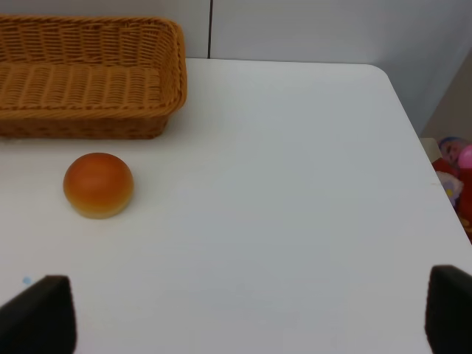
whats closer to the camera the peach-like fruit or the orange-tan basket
The peach-like fruit is in front.
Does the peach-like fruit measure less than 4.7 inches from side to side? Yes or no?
yes
